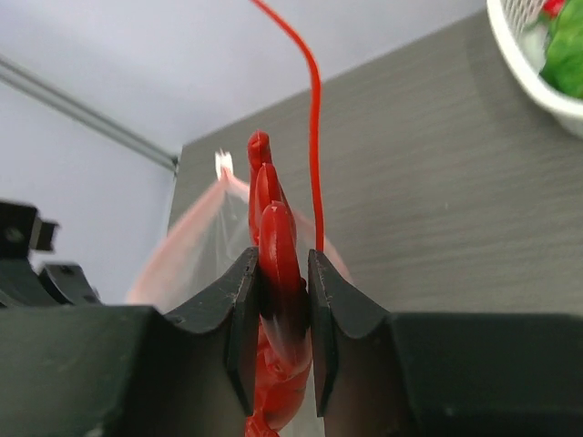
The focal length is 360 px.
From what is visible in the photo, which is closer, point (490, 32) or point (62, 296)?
point (62, 296)

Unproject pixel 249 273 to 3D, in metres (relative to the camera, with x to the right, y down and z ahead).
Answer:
(-0.014, 0.018, 0.115)

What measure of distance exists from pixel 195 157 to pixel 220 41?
26.8 cm

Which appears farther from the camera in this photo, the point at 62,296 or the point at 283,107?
the point at 283,107

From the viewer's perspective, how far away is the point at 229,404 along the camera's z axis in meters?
0.077

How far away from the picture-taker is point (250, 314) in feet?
0.355

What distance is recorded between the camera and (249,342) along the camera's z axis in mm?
105

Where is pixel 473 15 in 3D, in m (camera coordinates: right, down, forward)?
(0.239, -0.268, 0.467)

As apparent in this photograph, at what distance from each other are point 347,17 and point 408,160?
216mm

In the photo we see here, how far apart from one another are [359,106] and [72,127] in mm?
524

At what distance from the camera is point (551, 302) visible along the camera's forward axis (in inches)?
12.41

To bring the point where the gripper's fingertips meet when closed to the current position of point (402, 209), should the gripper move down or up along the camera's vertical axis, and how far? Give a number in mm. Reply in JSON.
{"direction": "up", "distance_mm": 28}

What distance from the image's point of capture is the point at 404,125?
469mm

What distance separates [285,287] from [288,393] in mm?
62

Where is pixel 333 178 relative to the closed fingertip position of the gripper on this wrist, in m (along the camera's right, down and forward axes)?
(0.061, -0.074, 0.358)

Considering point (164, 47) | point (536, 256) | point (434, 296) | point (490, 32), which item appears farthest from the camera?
point (164, 47)

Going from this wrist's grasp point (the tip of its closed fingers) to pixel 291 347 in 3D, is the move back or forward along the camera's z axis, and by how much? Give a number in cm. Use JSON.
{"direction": "back", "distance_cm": 2.2}

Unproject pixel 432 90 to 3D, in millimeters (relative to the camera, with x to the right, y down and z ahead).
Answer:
(182, -167, 463)

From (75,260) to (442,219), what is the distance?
1.955 feet

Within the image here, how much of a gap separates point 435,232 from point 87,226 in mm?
591

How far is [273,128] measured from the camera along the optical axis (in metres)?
0.621

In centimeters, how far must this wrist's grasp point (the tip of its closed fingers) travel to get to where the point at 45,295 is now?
13.1

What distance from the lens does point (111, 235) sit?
682 millimetres

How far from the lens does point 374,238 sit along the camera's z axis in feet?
1.436

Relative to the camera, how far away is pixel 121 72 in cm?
58.4

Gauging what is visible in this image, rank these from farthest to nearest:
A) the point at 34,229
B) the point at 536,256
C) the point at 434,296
the point at 434,296, the point at 536,256, the point at 34,229

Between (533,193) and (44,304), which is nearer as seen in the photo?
(44,304)
